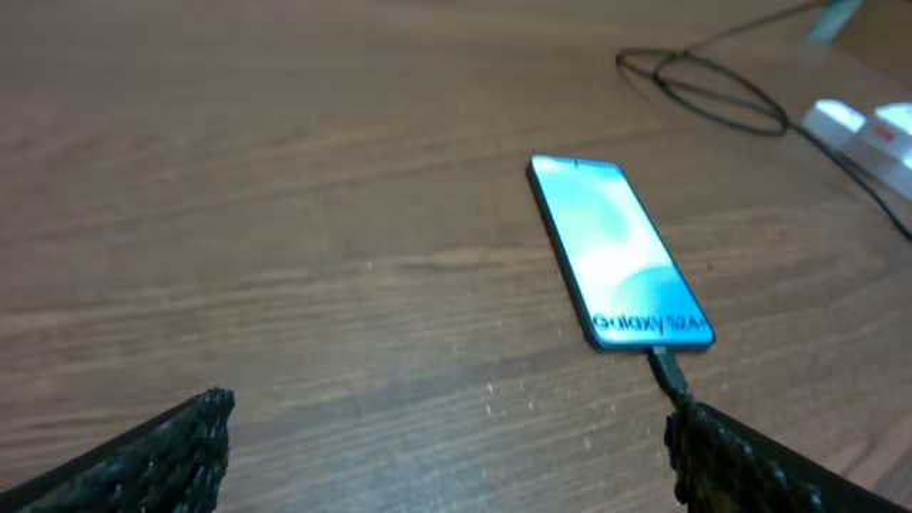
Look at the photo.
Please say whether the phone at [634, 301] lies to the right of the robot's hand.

yes

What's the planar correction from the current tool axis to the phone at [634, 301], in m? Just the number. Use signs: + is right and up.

0.099, -0.063

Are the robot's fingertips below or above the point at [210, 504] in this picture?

above

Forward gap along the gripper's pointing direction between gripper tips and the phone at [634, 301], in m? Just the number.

0.150

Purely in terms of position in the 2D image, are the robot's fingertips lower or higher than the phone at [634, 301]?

lower

